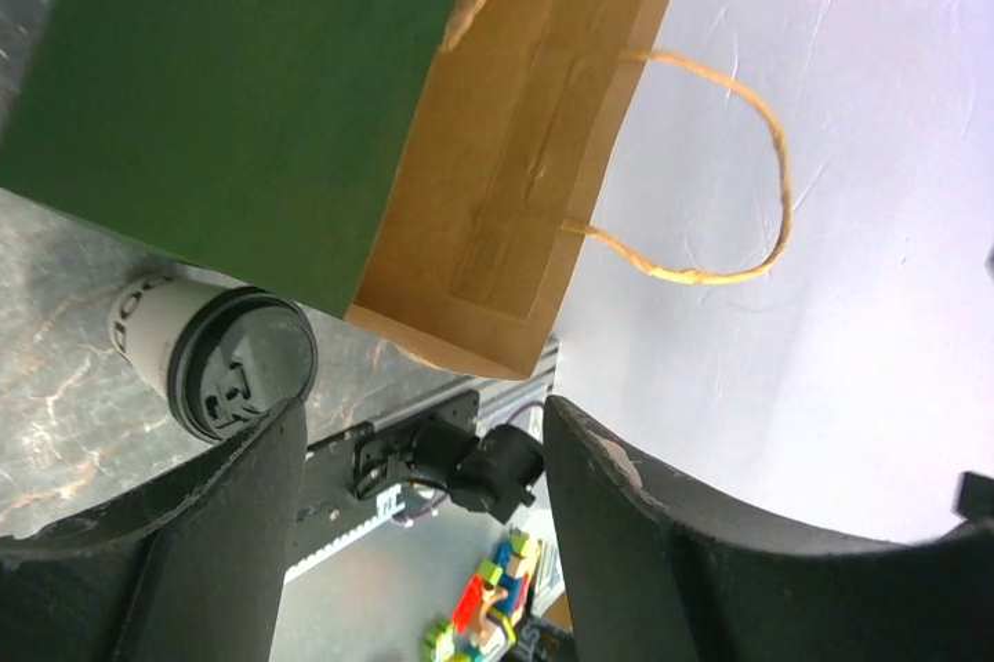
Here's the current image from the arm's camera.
Project the fingertip-to-black lid vector onto the approach axis: how long is it? -> 0.112 metres
The black lid, left or right of the fingertips, and how much? -> Left by 0.093 metres
